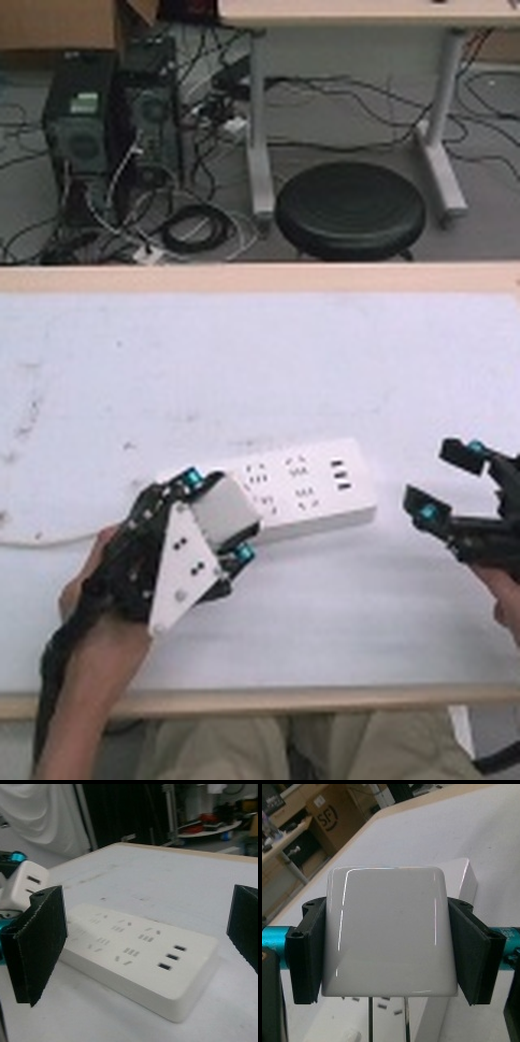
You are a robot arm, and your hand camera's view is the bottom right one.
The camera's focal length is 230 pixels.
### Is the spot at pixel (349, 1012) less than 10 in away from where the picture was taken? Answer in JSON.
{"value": true}

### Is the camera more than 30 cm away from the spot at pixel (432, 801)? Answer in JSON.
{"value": true}

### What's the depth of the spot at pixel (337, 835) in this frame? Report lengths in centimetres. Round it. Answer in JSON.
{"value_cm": 250}

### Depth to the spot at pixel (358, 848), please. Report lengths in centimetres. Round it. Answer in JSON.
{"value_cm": 49}

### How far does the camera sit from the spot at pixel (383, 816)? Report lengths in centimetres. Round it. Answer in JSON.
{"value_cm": 57}

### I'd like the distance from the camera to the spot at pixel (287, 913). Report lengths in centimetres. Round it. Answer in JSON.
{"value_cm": 43}

